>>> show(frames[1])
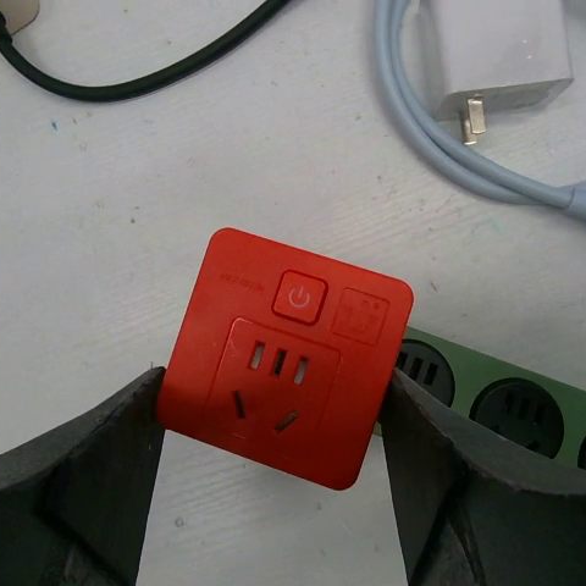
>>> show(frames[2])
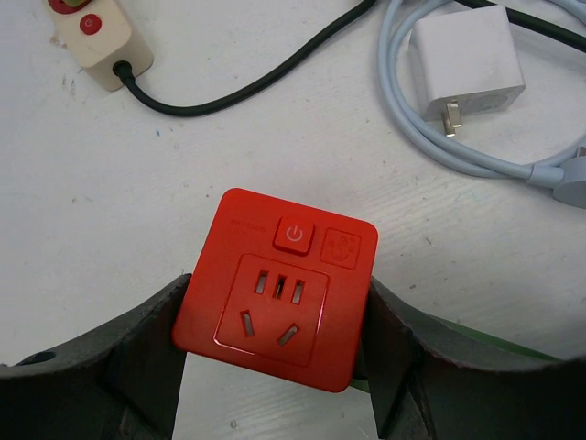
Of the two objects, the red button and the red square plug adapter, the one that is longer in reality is the red square plug adapter.
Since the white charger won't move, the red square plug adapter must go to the right in the image to meet it.
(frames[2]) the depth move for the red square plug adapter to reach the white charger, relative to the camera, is farther
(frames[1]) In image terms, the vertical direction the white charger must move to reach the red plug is down.
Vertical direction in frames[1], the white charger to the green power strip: down.
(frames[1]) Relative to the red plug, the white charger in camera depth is farther.
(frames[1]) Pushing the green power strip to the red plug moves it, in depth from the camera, closer
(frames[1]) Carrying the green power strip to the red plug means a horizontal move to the left in the frame.
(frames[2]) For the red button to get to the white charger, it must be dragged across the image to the right.
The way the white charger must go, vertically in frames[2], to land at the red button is down.
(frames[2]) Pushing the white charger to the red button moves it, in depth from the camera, closer
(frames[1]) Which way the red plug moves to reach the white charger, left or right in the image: right.
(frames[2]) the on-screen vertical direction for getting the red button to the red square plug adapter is down
